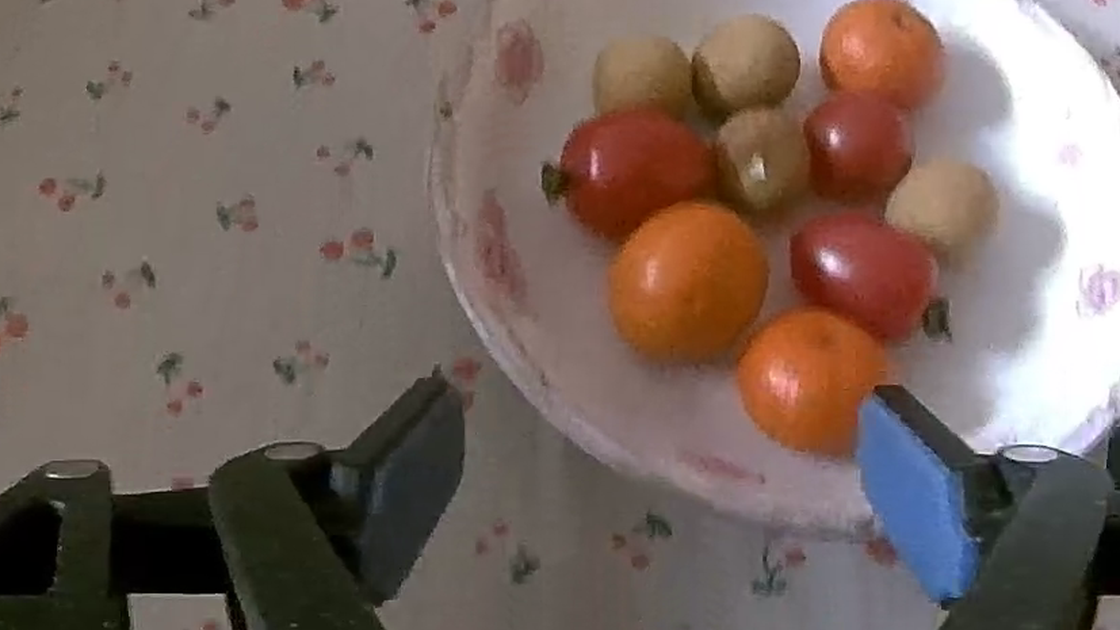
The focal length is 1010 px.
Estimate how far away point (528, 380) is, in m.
0.193
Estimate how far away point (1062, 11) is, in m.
0.330
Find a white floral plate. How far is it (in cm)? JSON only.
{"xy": [1058, 310], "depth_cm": 24.3}
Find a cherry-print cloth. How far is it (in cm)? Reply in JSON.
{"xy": [87, 182], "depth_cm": 23.6}
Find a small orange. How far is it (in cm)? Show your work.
Location: (688, 274)
Edges: (628, 344), (747, 225)
Size in pixels = sqrt((747 - 628)^2 + (344 - 225)^2) = 168 px
True size ≈ 3.6 cm
Depth = focal length * true size / size in pixels = 1010 * 3.6 / 168 = 21.6 cm
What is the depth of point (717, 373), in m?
0.228
